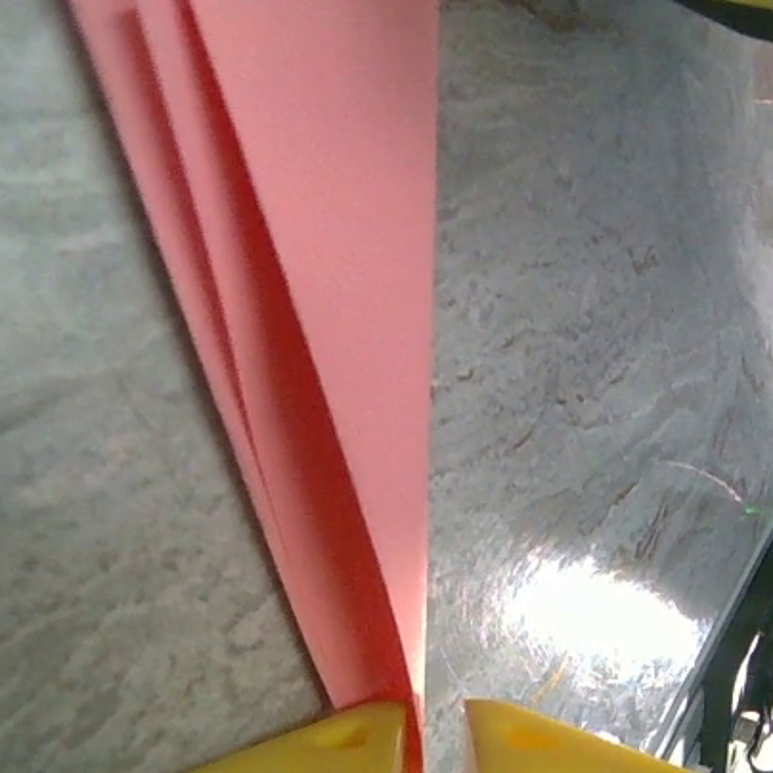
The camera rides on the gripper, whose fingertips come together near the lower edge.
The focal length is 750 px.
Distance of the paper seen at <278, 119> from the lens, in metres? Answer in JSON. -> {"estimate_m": 0.064}
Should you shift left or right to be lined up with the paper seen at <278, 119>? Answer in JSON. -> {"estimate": "left"}
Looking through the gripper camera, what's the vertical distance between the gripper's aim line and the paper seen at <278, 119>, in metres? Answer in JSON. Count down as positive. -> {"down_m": -0.070}
